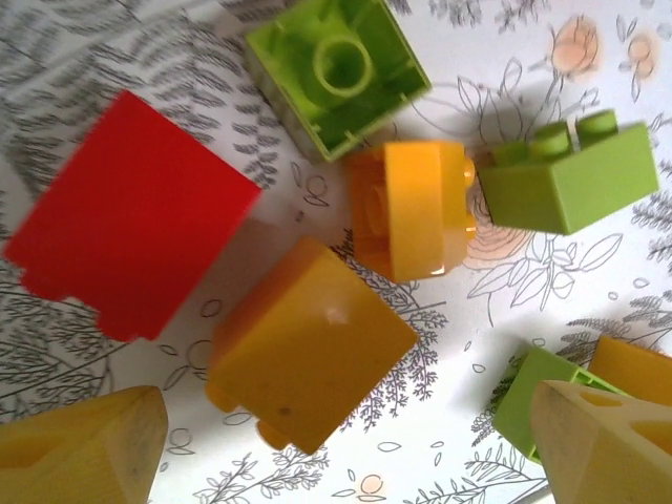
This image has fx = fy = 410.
How far is the red brick at [131, 215] from me, looking through this camera?

about 7.7 cm

How far from the orange lego at [310, 352] is the red brick at [131, 215]?

about 4.6 cm

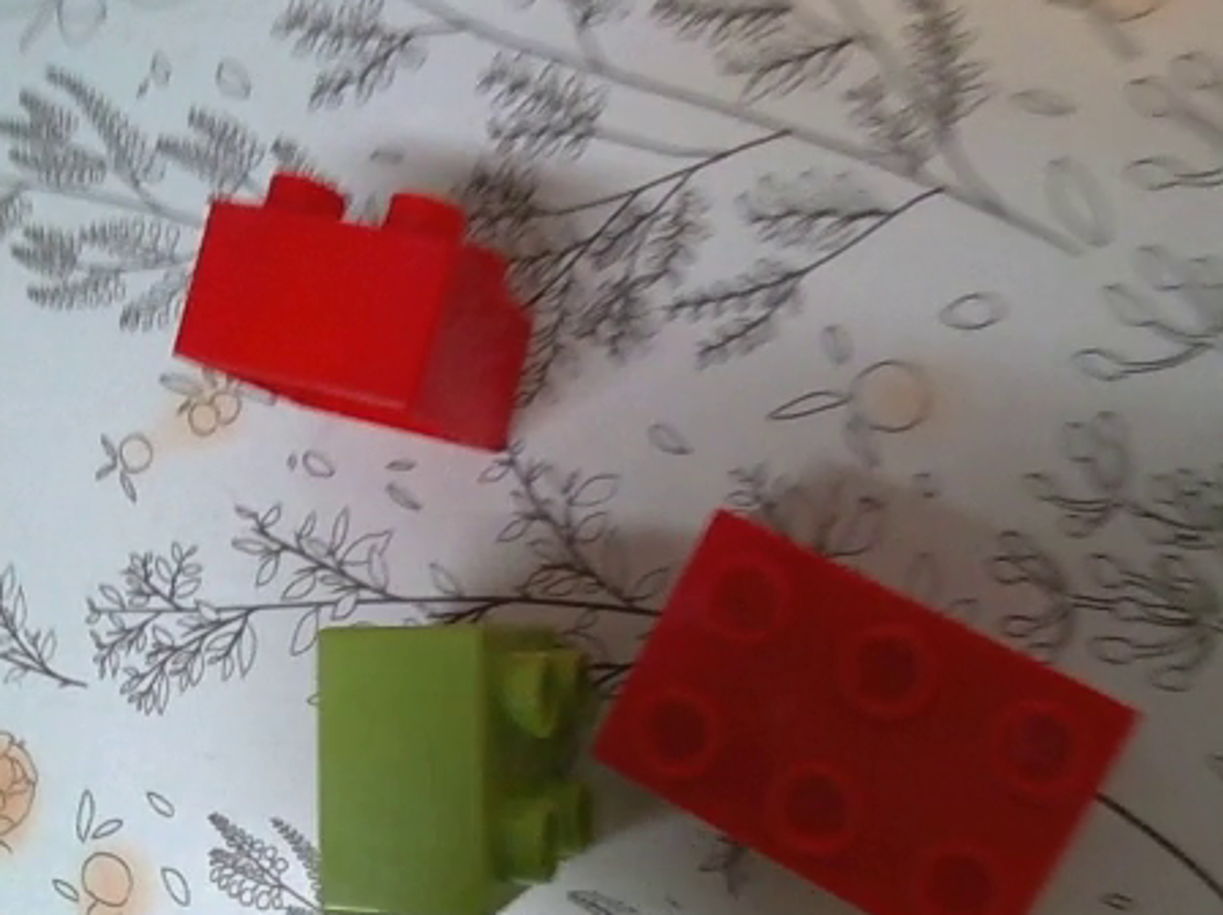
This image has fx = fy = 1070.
How far is the red six-stud brick at [859, 733] from me, looking through this camera?

about 11.0 cm

How far from the red two-stud brick at [355, 309] is the red six-stud brick at [859, 733]?

about 7.0 cm

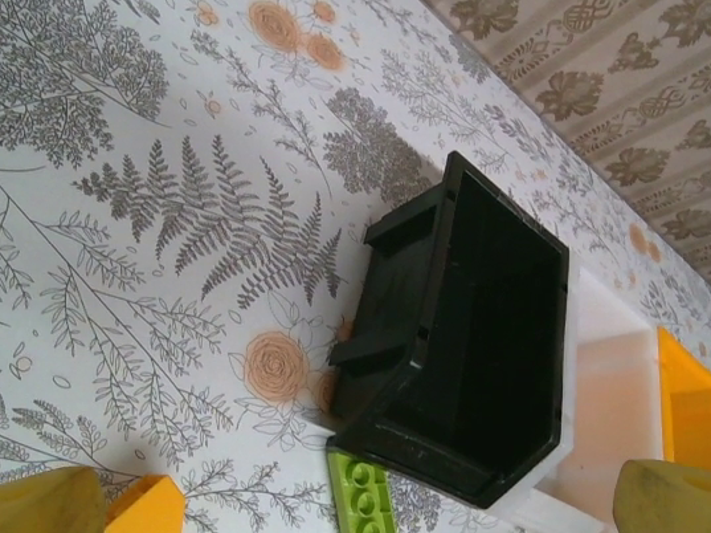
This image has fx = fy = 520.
How far is the long green brick at [370, 508] from me, looking through this camera?

about 29.0 cm

How far from the long green brick at [370, 508] is the orange brick at [146, 529]?

about 13.0 cm

